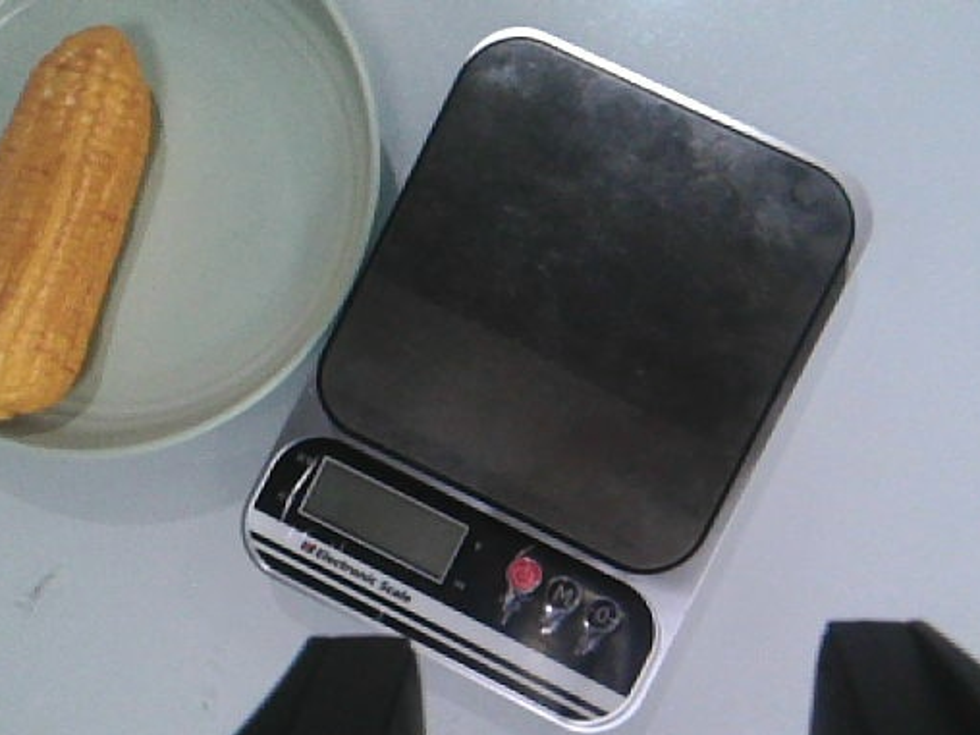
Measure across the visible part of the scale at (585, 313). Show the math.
True size ~ 13.9 cm
Edge pixels: (357, 280), (746, 471)
Size in pixels = sqrt((746 - 357)**2 + (471 - 280)**2) = 433 px
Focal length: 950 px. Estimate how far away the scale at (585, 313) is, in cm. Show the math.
Depth = focal length * true size / size in pixels = 950 * 13.9 / 433 = 30.5 cm
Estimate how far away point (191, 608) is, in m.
0.343
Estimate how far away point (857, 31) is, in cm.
33.9
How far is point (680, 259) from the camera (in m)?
0.301
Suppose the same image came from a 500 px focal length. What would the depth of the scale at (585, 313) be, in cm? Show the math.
Depth = focal length * true size / size in pixels = 500 * 13.9 / 433 = 16.1 cm
